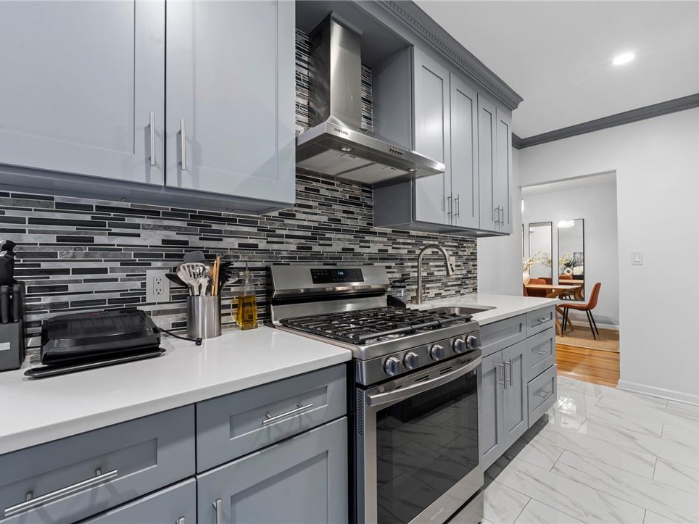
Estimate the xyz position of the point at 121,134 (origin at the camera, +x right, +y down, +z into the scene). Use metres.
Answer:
(-0.66, -0.37, 0.98)

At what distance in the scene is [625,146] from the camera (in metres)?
3.33

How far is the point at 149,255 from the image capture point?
1299 mm

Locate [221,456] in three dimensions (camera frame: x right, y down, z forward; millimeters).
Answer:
(-322, 490, 855)

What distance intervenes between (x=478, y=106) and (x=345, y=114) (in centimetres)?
126

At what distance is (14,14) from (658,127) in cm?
439

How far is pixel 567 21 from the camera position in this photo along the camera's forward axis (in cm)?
204

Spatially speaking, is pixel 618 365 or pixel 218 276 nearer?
pixel 218 276

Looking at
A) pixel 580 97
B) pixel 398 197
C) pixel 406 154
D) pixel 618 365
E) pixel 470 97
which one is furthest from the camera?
pixel 618 365

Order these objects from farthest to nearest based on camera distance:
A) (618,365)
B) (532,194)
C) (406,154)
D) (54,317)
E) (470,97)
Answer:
(532,194), (618,365), (470,97), (406,154), (54,317)

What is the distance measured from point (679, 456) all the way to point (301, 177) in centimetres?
289

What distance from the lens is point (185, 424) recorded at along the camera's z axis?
80 cm

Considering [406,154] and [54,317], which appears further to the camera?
[406,154]

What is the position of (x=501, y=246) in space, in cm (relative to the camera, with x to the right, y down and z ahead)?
(159, -17, 357)

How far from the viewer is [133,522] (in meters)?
0.73

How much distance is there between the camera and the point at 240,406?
89 centimetres

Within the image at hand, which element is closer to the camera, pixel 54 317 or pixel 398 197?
pixel 54 317

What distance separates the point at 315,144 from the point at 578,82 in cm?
254

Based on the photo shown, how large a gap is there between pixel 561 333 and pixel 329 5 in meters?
5.80

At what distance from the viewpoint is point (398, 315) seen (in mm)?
1653

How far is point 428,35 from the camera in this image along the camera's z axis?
78.7 inches

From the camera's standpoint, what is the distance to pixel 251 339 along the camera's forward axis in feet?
4.30

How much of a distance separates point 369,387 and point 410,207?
115cm
